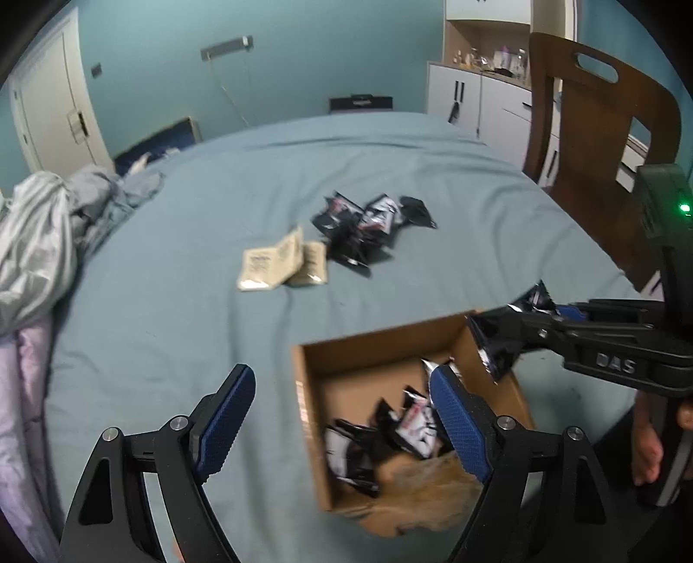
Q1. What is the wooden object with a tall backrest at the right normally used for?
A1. Sitting on

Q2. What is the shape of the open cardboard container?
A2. The open cardboard container is rectangular.

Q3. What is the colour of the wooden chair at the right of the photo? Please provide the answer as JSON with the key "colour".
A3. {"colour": "brown"}

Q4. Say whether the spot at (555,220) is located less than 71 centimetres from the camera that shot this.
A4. Yes

